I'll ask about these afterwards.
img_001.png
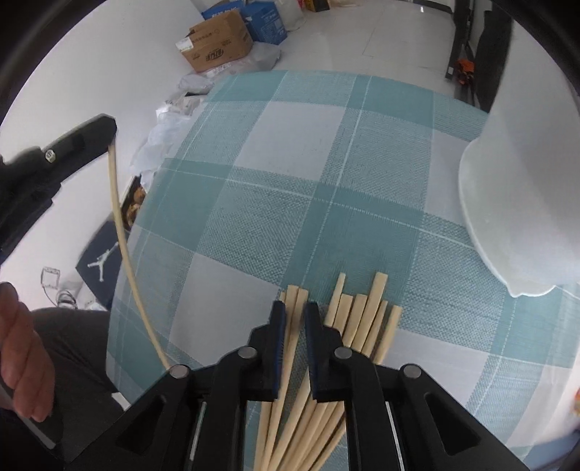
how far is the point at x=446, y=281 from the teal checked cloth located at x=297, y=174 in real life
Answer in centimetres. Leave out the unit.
11
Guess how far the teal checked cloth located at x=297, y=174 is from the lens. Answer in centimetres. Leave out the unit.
14
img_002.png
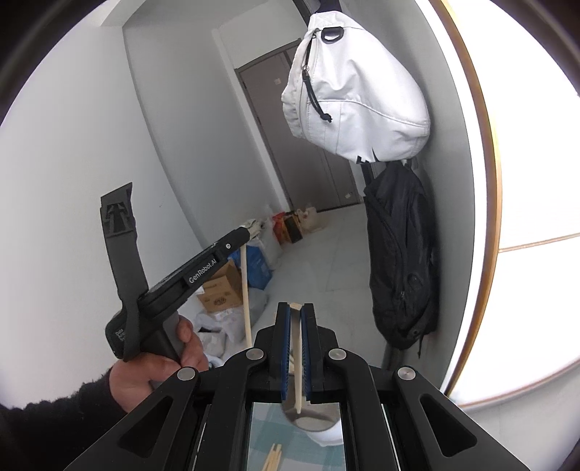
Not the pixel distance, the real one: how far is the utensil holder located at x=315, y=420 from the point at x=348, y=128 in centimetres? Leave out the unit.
42
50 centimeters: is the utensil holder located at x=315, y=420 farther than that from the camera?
Nope
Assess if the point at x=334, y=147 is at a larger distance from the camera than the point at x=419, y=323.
Nope
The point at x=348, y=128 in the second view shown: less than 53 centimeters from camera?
Yep
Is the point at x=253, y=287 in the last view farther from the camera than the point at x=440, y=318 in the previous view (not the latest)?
Yep
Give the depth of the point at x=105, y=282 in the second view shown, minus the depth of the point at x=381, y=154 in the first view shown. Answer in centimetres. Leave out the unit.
66
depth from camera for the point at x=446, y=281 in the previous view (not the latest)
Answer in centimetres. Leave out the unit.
10
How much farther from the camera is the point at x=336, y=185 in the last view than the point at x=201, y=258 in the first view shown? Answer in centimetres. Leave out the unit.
225
